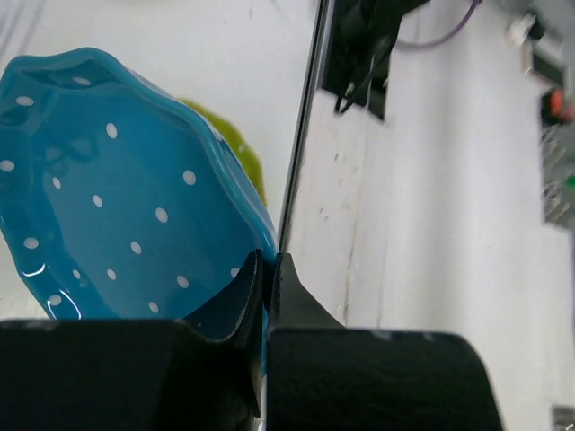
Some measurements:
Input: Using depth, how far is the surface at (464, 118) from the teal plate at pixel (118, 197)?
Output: 0.606 m
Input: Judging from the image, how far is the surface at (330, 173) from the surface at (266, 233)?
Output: 0.330 m
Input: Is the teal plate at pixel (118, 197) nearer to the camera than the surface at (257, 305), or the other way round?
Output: The surface at (257, 305)
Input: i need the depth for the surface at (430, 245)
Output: 0.518 m
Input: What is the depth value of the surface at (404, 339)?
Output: 0.033 m
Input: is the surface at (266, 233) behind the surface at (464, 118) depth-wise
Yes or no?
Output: No
